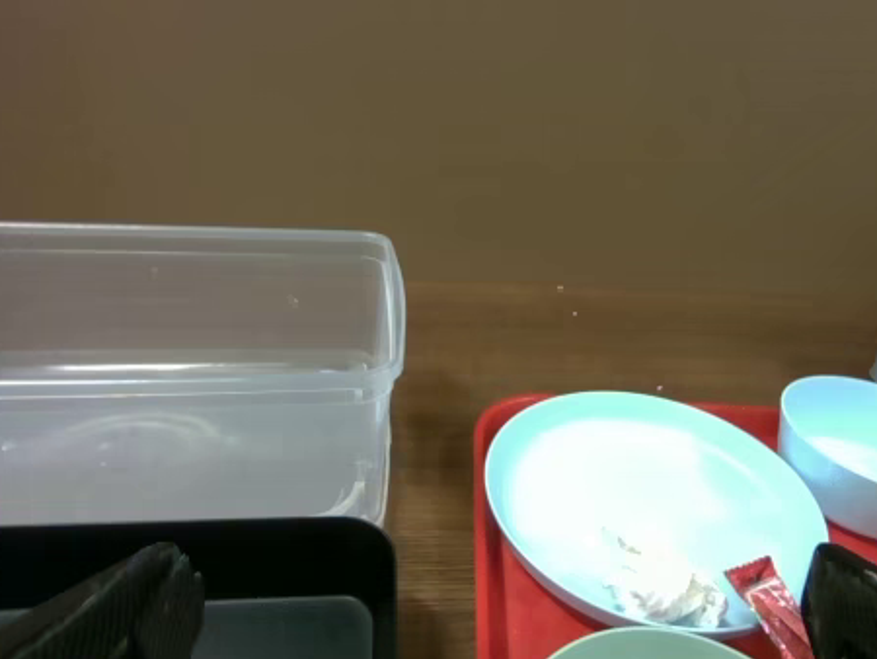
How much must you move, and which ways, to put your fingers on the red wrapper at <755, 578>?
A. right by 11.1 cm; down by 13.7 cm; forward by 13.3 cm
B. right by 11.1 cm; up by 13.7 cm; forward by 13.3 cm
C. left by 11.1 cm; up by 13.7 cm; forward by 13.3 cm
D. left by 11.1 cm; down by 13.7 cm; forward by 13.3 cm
A
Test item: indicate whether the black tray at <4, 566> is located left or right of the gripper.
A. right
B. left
B
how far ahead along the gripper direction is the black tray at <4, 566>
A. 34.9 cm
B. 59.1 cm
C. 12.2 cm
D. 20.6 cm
C
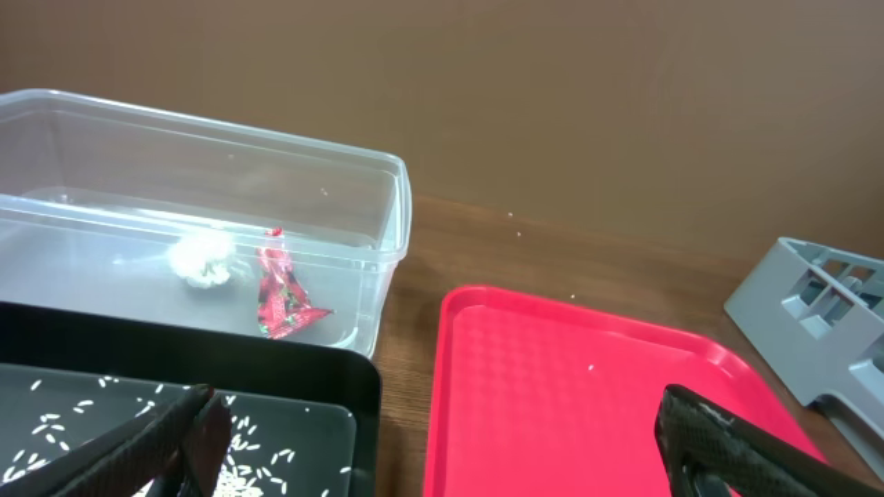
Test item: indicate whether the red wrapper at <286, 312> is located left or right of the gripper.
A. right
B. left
B
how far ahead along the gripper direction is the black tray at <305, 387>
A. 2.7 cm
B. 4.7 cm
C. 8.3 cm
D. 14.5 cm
D
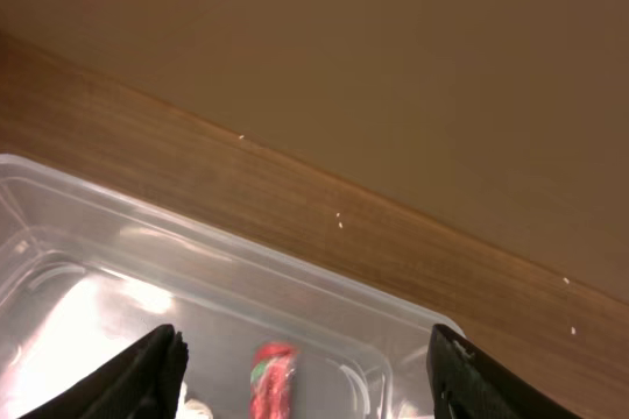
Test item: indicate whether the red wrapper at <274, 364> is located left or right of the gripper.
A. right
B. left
B
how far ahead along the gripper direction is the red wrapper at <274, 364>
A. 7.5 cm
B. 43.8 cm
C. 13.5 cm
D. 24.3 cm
C
